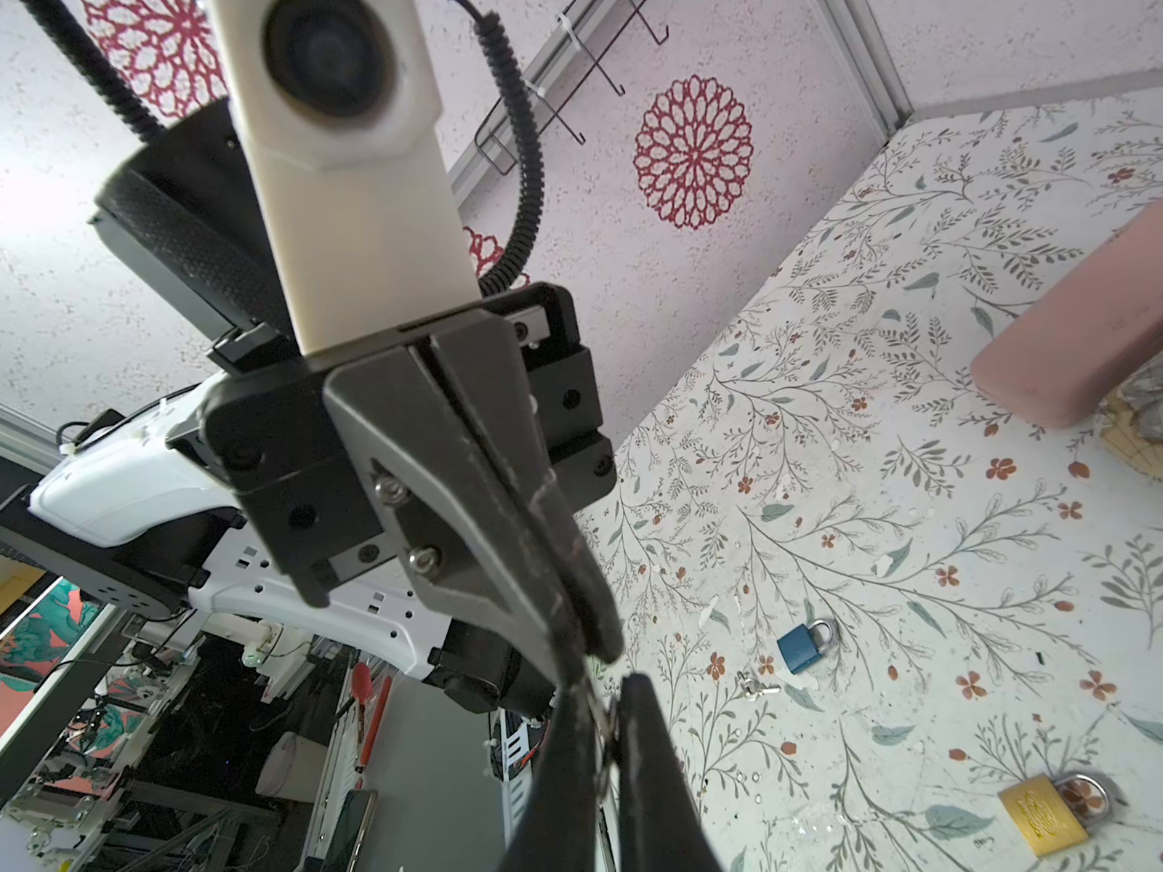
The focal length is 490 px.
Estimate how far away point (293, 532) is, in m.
0.128
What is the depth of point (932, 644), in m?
0.306
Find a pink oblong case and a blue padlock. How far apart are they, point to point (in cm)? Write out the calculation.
Pink oblong case: at (1091, 316), depth ≈ 31.3 cm
Blue padlock: at (800, 649), depth ≈ 35.3 cm
Difference in the image plane ≈ 27.7 cm
Depth difference = 35.3 - 31.3 = 4.0 cm
Distance = √(difference in the image plane² + depth difference²) = √(27.7² + 4.0²) = 28.0 cm
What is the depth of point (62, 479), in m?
0.289
